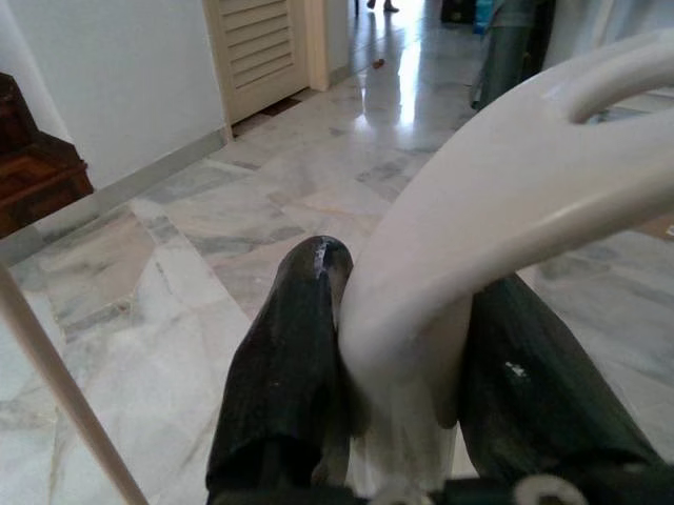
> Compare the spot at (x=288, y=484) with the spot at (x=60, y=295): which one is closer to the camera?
the spot at (x=288, y=484)
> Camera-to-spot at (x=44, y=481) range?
It's 0.766 m away.
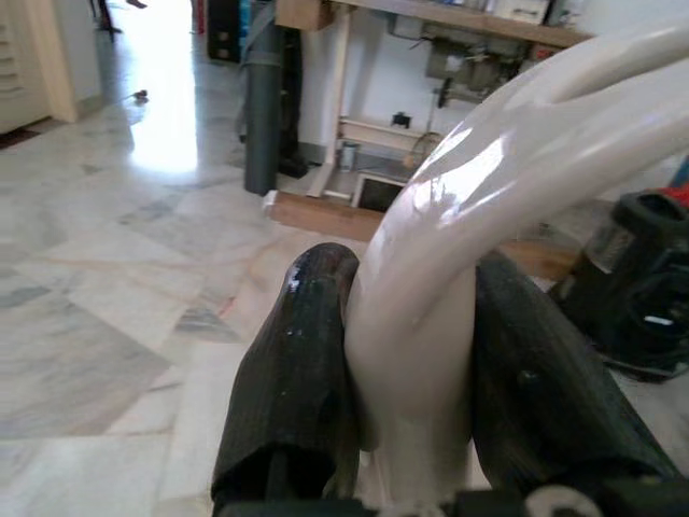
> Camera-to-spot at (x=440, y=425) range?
It's 0.067 m away.
